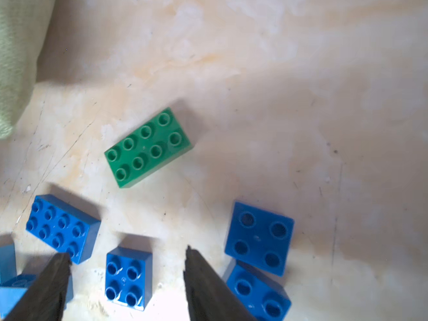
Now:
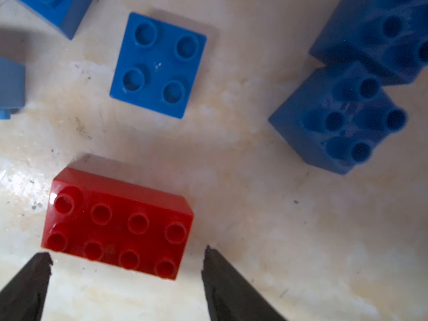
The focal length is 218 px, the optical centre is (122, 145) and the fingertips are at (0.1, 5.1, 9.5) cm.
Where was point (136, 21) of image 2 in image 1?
[107, 261]
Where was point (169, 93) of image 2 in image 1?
[128, 300]
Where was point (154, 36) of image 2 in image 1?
[116, 269]
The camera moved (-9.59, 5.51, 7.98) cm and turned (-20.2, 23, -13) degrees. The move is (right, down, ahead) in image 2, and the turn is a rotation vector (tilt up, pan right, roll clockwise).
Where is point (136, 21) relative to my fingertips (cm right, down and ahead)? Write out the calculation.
Same point in image 1: (107, 261)
Lens distortion: small, but non-square pixels can throw off triangulation
Depth ~ 8.4 cm
Right of the camera ~ 0.5 cm
Down from the camera ~ -4.5 cm
Offset = (right, down, depth) - fingertips = (0.5, -4.5, 8.4) - (0.1, 5.1, 9.5) = (0.4, -9.6, -1.1) cm
If I closed now, would that point be between the fingertips? no
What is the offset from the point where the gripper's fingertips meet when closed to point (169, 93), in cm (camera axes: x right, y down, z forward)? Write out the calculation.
Same point in image 1: (128, 300)
Lens distortion: small
With the camera's turn undone = (128, 300) rotated by (20.2, -23, 13) degrees = (17, 201)
Parallax in x = 17 - 169 = -152 px
Pixels from centre = 17 - 122 = -105 px
Depth = (focal length * move right - pixels from centre * move ahead) / parallax = (218 * (-9.59) - (-105) * 7.98) / (-152) = (-2090.62 - (-837.9)) / (-152) = -1252.72 / (-152) = 8.2 cm
Right of the camera ~ 1.7 cm
Down from the camera ~ -1.8 cm
Offset = (right, down, depth) - fingertips = (1.7, -1.8, 8.2) - (0.1, 5.1, 9.5) = (1.6, -6.9, -1.3) cm
If I closed now, would that point be between the fingertips? no
